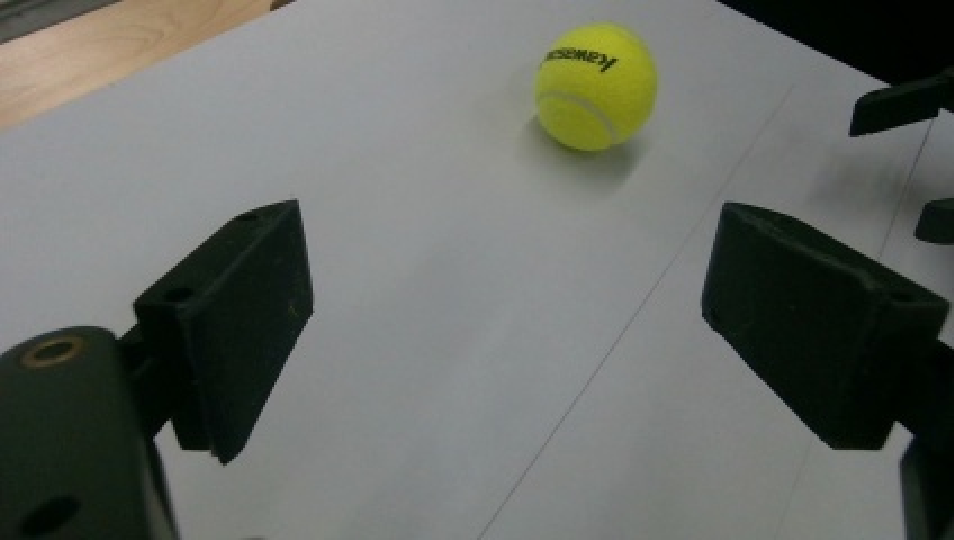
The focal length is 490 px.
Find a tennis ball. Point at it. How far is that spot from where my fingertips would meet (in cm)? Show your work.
Where the fingertips would meet: pixel (498, 248), depth: about 10.8 cm
Tennis ball: pixel (597, 68), depth: about 24.3 cm
Ahead = object depth - fingertip depth = 24.3 - 10.8 = 13.5 cm
Right of the fingertips: about 5.6 cm
Down from the fingertips: about -9.6 cm
Straight-line distance = sqrt(ahead^2 + right^2 + down^2) = sqrt(13.5^2 + 5.6^2 + (-9.6)^2) = 17.5 cm
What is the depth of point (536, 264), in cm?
24.4
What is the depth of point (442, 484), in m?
0.184
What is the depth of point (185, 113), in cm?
26.7
